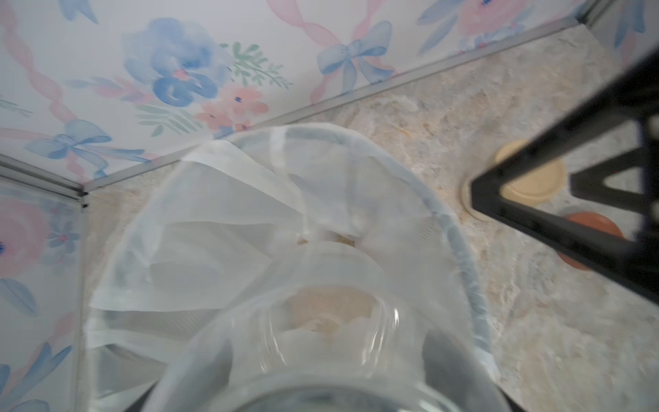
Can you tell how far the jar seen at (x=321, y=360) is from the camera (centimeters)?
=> 7.0cm
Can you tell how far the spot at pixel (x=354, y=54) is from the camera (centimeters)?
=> 44.4cm
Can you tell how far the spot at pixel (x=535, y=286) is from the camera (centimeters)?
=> 35.0cm
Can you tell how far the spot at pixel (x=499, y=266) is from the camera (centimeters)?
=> 36.4cm
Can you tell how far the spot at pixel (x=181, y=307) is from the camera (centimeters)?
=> 17.2cm
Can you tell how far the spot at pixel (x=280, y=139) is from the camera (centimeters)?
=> 16.7cm
